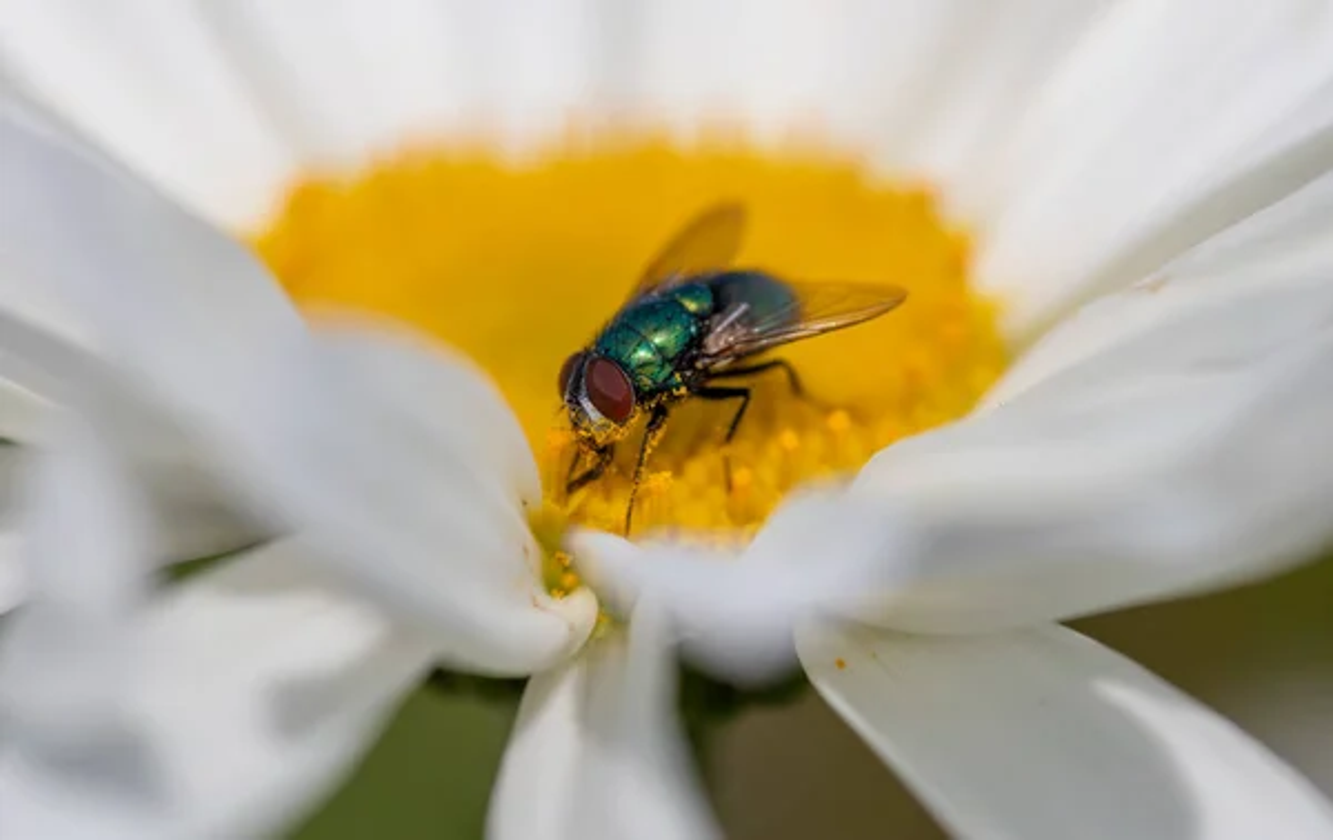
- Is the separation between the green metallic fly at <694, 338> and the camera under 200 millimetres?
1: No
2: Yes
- 2
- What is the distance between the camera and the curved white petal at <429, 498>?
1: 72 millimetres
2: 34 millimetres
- 1
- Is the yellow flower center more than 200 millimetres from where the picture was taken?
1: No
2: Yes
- 1
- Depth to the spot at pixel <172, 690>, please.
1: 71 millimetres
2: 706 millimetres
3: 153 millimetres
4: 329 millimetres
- 1
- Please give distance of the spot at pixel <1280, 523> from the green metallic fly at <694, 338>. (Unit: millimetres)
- 24 millimetres
